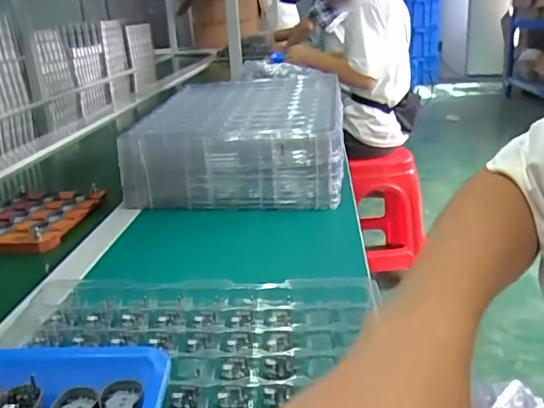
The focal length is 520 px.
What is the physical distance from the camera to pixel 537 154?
1.090 feet

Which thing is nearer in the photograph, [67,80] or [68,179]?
[68,179]

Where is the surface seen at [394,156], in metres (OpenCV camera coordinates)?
(0.429, -0.166, 1.836)

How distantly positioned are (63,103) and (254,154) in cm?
143.5

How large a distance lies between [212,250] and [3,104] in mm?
1257

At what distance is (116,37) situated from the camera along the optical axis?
252.1cm

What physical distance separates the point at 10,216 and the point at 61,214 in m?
0.076

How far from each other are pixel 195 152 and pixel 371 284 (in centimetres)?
33.3

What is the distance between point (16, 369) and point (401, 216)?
1853mm

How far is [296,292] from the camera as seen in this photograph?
0.455m

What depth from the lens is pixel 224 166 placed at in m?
0.692

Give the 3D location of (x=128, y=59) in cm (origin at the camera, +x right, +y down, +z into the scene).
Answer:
(-74.9, -75.1, 270.8)

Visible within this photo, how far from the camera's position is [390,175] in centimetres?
185.9

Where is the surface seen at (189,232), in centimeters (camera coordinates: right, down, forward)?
(-11.2, 3.9, 70.4)

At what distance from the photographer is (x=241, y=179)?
0.692 metres

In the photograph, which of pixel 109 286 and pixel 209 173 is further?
pixel 209 173

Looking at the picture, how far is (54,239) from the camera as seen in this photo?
0.648 meters

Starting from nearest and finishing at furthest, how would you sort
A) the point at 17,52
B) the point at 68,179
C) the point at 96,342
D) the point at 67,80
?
the point at 96,342 → the point at 68,179 → the point at 17,52 → the point at 67,80

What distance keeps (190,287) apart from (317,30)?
2548 millimetres

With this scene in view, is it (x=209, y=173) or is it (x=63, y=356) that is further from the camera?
(x=209, y=173)

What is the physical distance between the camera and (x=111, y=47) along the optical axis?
2.464m

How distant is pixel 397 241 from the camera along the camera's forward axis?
2133 millimetres

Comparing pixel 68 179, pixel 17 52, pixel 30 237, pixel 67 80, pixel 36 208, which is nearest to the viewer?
pixel 30 237
